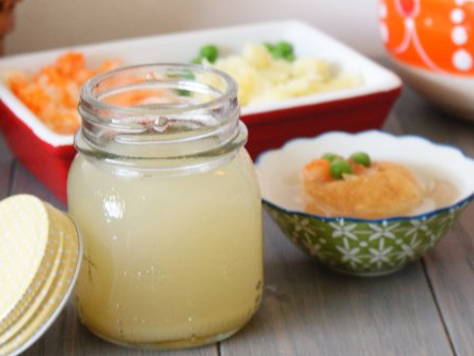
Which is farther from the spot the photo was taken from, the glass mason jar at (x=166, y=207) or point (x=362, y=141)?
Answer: point (x=362, y=141)
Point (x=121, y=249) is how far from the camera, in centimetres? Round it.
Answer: around 63 centimetres
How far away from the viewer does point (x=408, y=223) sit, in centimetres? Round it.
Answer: around 65 centimetres
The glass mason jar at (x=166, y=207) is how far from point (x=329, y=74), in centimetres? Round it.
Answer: around 24 centimetres
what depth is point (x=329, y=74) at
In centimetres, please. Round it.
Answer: around 84 centimetres
